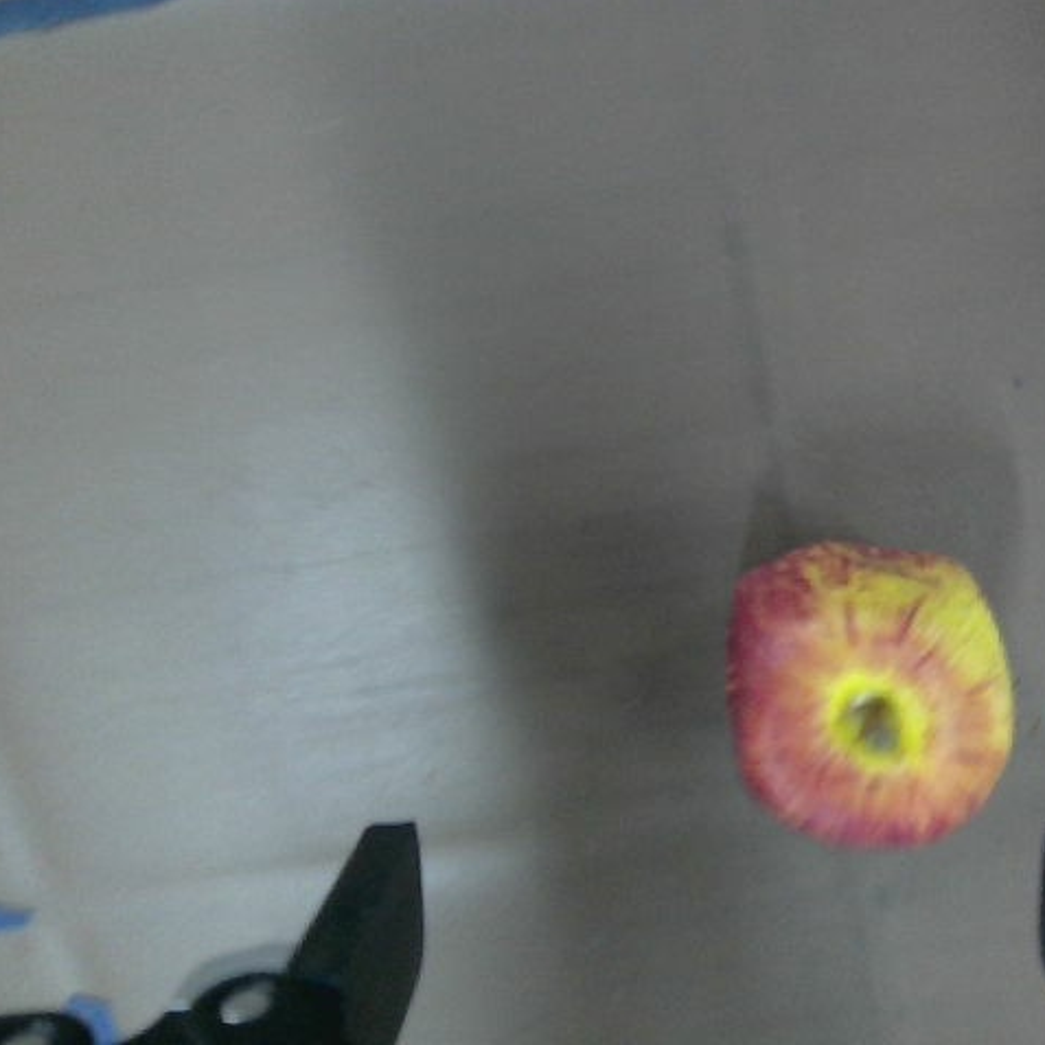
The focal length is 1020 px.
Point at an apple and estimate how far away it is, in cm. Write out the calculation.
Location: (870, 688)
Edges: (870, 546), (870, 846)
Span in the image = 846 - 546 = 300 px
Real span ≈ 6.7 cm
Depth = focal length * real span / span in the image = 1020 * 6.7 / 300 = 22.8 cm
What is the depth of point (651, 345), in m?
0.261
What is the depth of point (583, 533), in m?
0.273
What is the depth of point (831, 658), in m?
0.212
